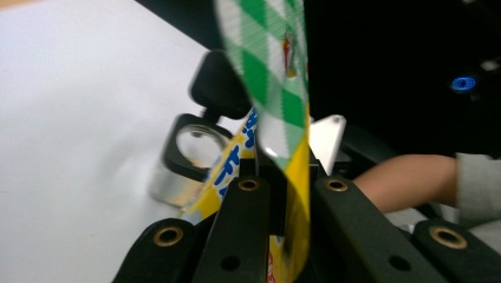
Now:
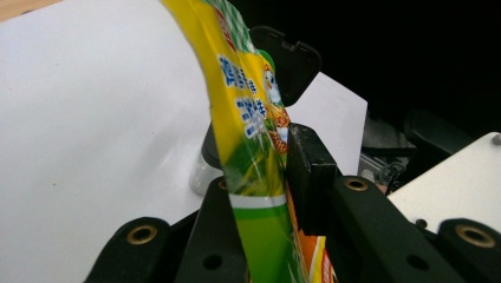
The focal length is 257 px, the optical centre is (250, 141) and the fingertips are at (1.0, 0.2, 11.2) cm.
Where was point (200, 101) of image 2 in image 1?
[159, 115]
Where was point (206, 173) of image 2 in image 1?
[165, 180]
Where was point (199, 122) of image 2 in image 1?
[156, 133]
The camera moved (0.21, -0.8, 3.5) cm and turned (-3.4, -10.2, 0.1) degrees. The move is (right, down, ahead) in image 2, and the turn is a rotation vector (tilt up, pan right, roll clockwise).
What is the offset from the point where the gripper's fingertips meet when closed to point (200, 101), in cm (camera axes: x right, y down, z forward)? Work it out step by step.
Same point in image 1: (159, 115)
Lens distortion: small
With the camera's turn undone = (159, 115) rotated by (3.4, 10.2, -0.1) degrees = (207, 101)
Disparity in x = 207 - 200 = 7 px, too small to triangulate
Depth ≈ 35.8 cm
Right of the camera = (x - centre x) * depth / focal length = (200 - 250) * 35.8 / 257 = -7.0 cm
Down from the camera = (y - centre y) * depth / focal length = (101 - 141) * 35.8 / 257 = -5.6 cm
From the fingertips = (right, down, depth) - fingertips = (-7.0, -5.6, 35.8) - (1.0, 0.2, 11.2) = (-8.0, -5.8, 24.6) cm
Between the fingers? no
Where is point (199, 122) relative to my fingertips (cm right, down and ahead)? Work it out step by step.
Same point in image 1: (156, 133)
Lens distortion: small
With the camera's turn undone = (156, 133) rotated by (3.4, 10.2, -0.1) degrees = (205, 119)
Disparity in x = 205 - 199 = 6 px, too small to triangulate
Depth ≈ 33.8 cm
Right of the camera = (x - centre x) * depth / focal length = (199 - 250) * 33.8 / 257 = -6.7 cm
Down from the camera = (y - centre y) * depth / focal length = (122 - 141) * 33.8 / 257 = -2.5 cm
From the fingertips = (right, down, depth) - fingertips = (-6.7, -2.5, 33.8) - (1.0, 0.2, 11.2) = (-7.7, -2.7, 22.6) cm
Between the fingers? no
